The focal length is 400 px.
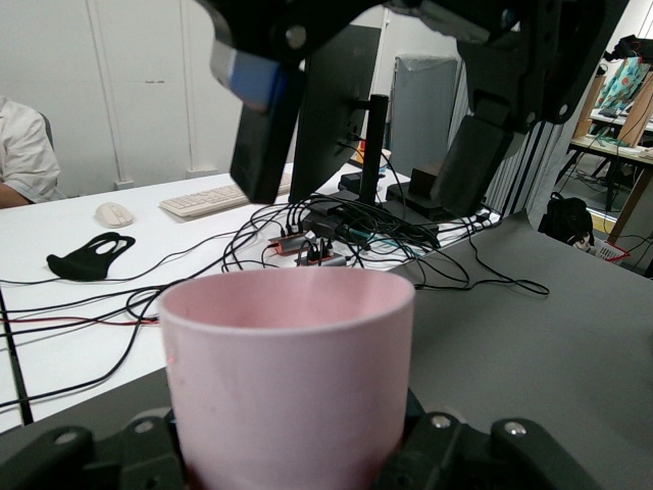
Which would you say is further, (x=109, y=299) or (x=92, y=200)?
(x=92, y=200)

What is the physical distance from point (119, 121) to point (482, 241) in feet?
5.981

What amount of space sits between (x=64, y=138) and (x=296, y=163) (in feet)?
5.451

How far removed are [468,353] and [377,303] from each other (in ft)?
1.942

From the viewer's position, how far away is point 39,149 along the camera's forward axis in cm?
99.4

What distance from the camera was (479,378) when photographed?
2.022 ft

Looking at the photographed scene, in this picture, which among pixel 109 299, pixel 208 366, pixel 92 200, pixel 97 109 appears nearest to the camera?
pixel 208 366

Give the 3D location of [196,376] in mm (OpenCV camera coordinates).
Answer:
(-29, 28, 86)

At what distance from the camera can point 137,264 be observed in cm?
80.1

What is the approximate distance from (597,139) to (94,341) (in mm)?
2806

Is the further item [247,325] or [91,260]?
[91,260]

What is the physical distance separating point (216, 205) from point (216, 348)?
1.014m

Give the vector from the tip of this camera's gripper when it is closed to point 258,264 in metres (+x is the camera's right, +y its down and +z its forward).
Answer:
(-0.141, -0.029, 0.678)

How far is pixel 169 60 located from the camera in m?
1.993

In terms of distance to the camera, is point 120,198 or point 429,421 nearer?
point 429,421

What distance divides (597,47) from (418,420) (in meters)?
0.192

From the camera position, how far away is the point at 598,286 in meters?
0.900

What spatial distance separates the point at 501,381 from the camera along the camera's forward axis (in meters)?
0.616

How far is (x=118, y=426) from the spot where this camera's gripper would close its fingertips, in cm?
43.8

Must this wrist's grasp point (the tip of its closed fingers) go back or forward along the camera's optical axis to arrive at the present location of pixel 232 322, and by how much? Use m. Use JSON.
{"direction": "back", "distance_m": 0.029}

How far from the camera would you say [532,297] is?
833 millimetres

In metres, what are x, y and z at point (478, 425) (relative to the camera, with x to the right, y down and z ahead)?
(0.204, 0.242, 0.540)

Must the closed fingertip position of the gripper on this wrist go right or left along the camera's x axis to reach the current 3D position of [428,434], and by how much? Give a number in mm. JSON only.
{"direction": "right", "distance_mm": 37}

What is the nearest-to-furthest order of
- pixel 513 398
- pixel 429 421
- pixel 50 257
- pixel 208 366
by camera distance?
pixel 208 366, pixel 429 421, pixel 513 398, pixel 50 257

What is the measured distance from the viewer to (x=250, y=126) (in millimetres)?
165

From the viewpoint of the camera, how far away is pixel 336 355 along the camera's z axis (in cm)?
8.3

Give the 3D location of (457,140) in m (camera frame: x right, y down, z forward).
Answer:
(0.072, -0.061, 0.221)
